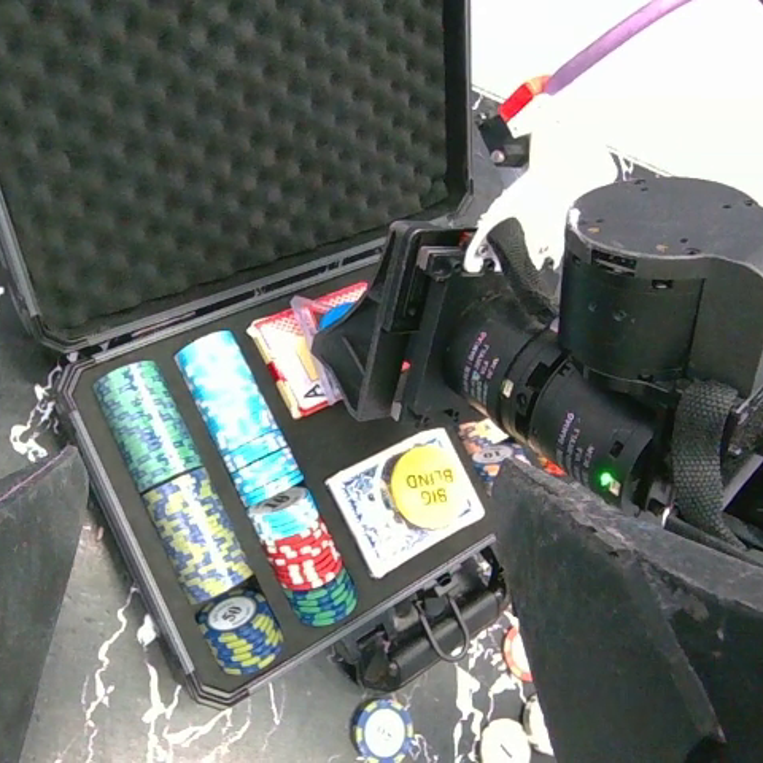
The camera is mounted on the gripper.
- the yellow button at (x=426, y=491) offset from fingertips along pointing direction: 13.5 cm
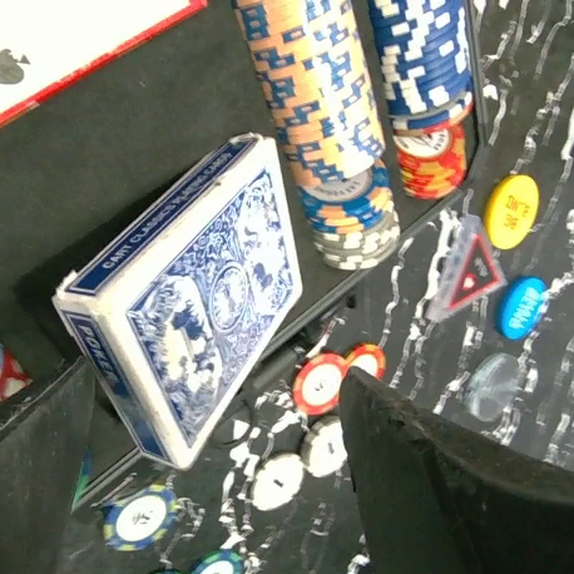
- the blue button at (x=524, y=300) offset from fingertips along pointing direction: 18.4 cm
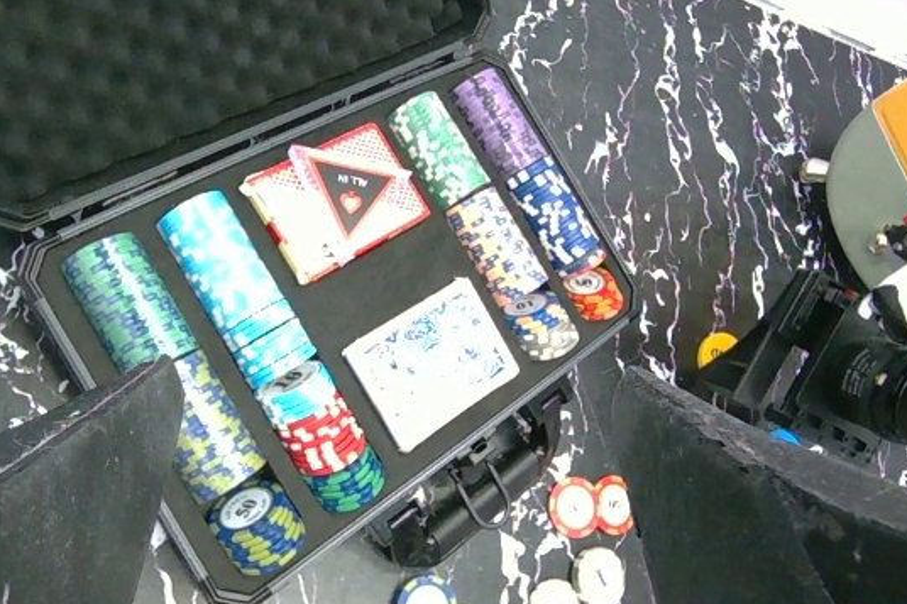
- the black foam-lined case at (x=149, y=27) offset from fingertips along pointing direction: 26.0 cm
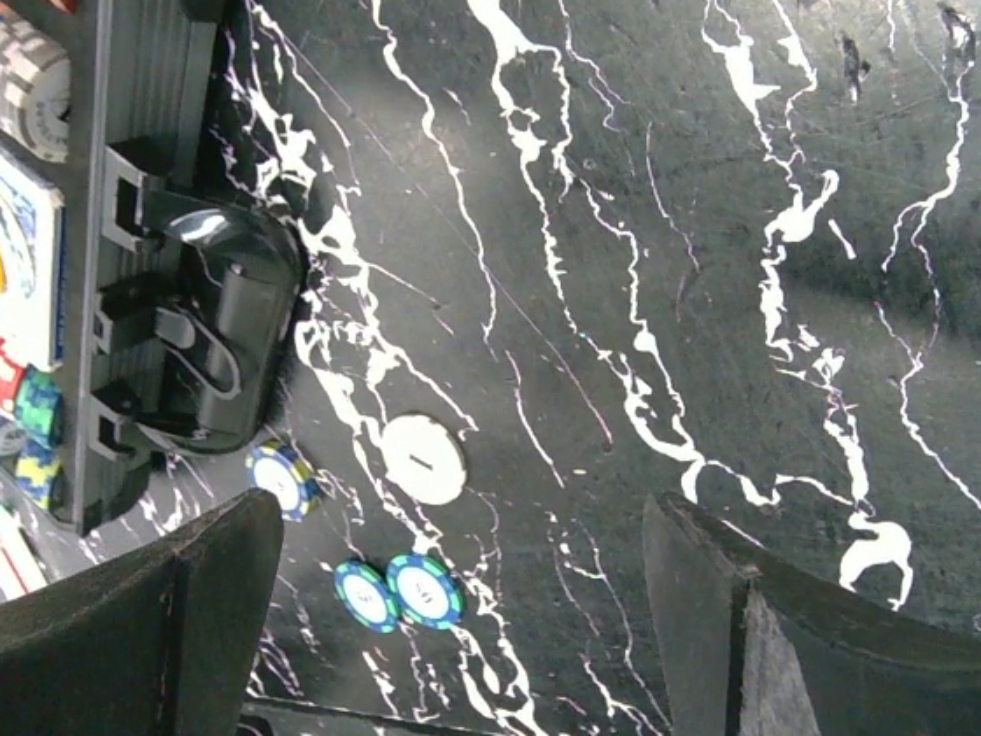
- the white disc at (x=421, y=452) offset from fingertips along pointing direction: 10.2 cm
